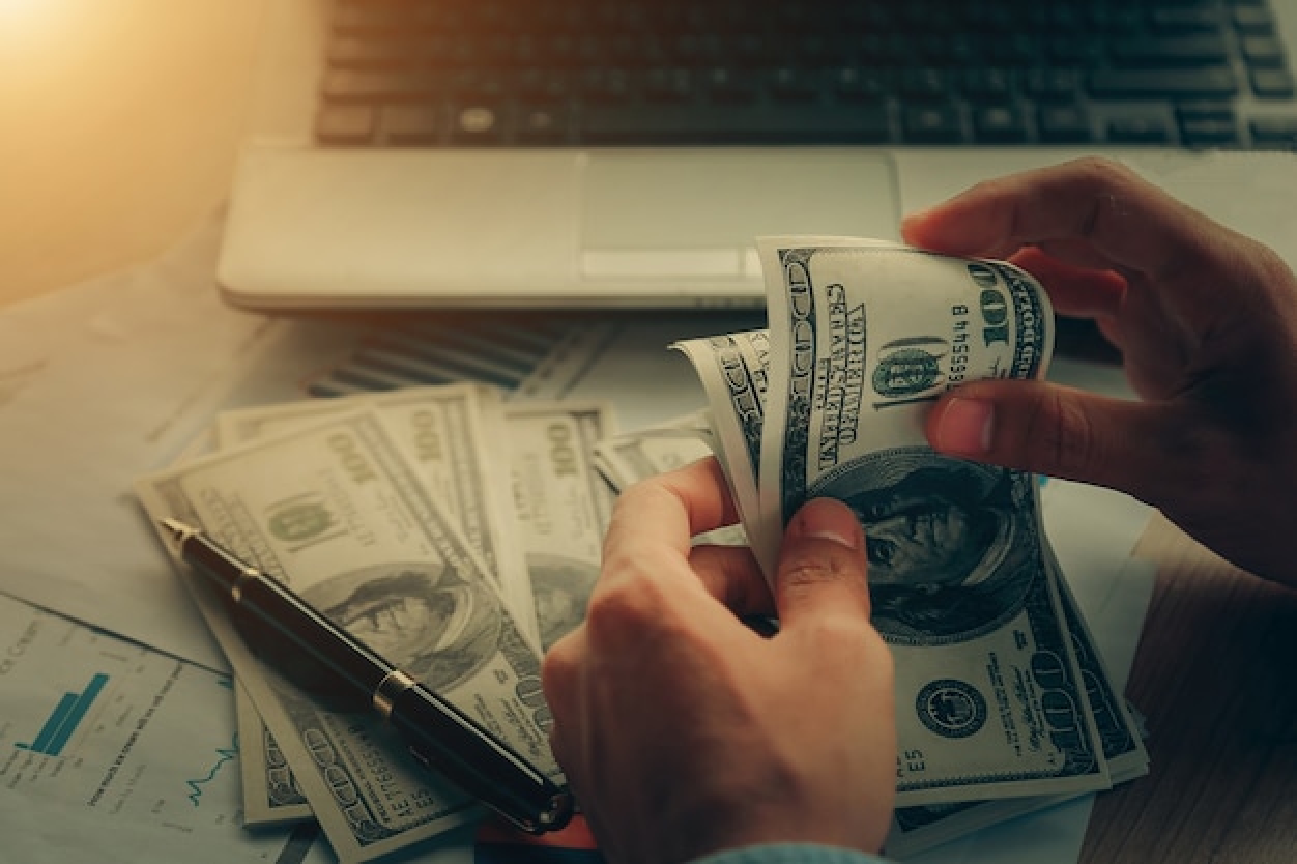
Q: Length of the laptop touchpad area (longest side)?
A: 0.093 m
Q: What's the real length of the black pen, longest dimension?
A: 0.124 m
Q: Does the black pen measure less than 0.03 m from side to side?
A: yes
